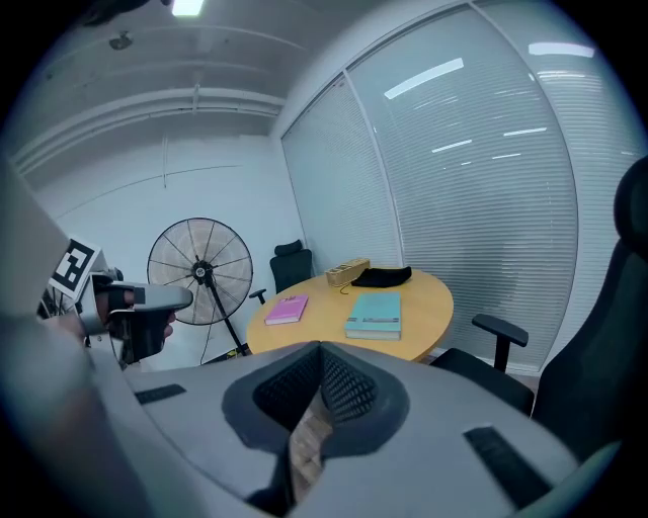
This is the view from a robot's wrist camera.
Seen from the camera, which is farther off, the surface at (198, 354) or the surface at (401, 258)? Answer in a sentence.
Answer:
Between the surface at (198, 354) and the surface at (401, 258), the greater distance from the camera belongs to the surface at (198, 354).
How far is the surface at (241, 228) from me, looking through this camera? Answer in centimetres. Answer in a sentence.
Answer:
The estimated depth of the surface at (241, 228) from the camera is 148 cm.
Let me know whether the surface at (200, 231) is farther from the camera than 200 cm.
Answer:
No.
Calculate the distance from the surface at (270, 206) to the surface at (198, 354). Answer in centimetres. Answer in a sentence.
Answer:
Measured point to point, the surface at (270, 206) and the surface at (198, 354) are 181 cm apart.
